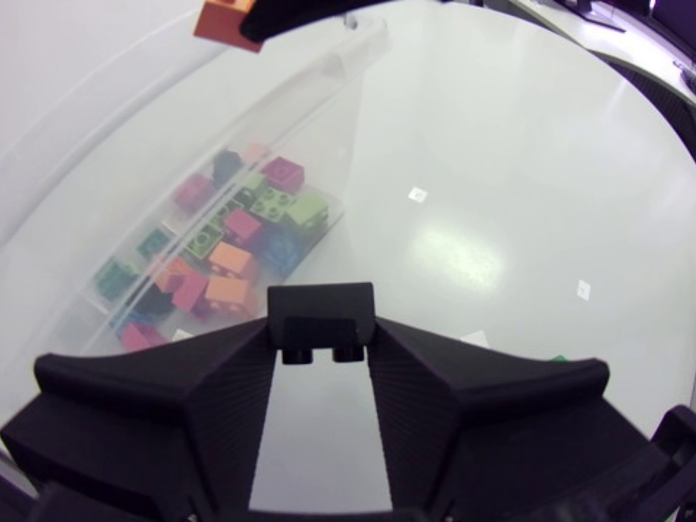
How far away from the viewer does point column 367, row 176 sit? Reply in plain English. It's roughly 327 mm from the lens.
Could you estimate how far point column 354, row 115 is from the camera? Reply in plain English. Estimated at 204 mm.
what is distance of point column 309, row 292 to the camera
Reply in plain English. It's 96 mm away.
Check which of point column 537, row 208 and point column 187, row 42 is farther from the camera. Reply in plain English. Point column 537, row 208 is deeper.
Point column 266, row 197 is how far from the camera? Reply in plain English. 165 mm.
